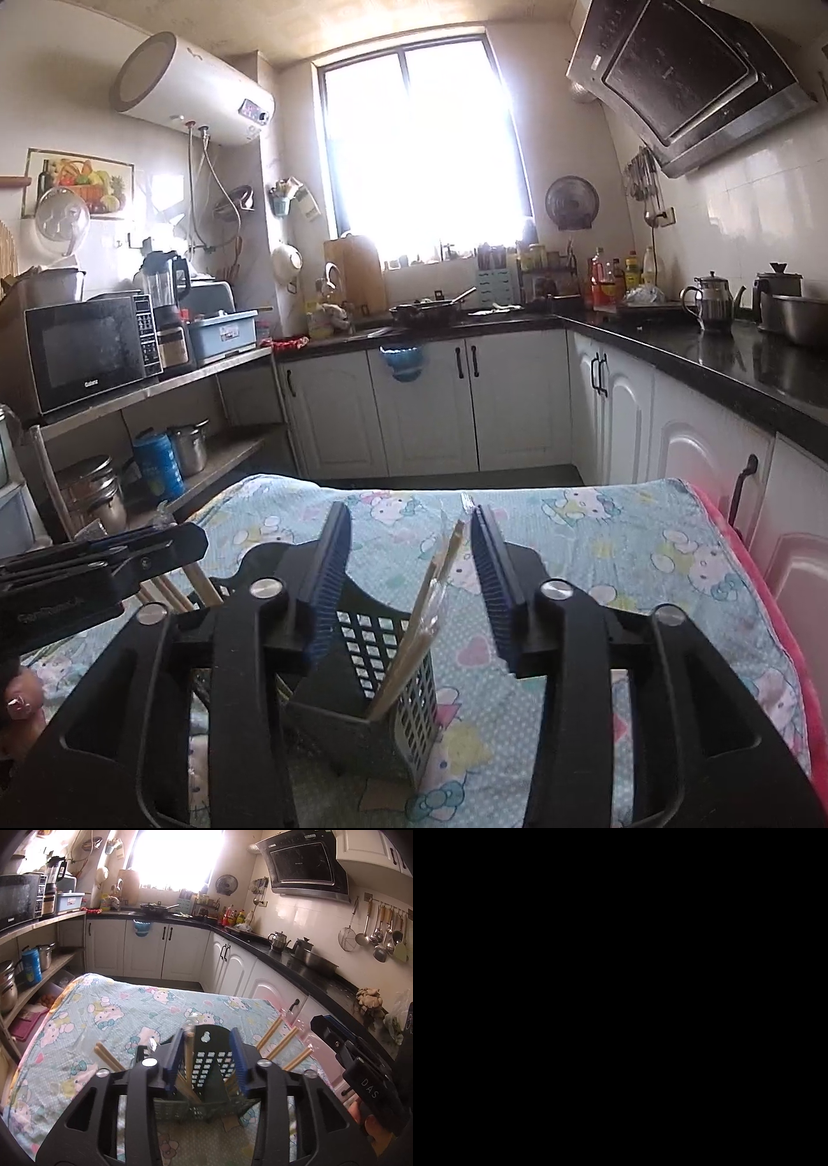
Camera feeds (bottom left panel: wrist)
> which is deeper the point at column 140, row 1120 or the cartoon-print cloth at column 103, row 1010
the cartoon-print cloth at column 103, row 1010
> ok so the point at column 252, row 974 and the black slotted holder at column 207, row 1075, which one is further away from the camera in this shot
the point at column 252, row 974
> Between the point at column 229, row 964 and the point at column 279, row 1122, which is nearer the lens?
the point at column 279, row 1122
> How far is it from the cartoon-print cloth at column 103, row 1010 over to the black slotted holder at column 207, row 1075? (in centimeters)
32.3cm
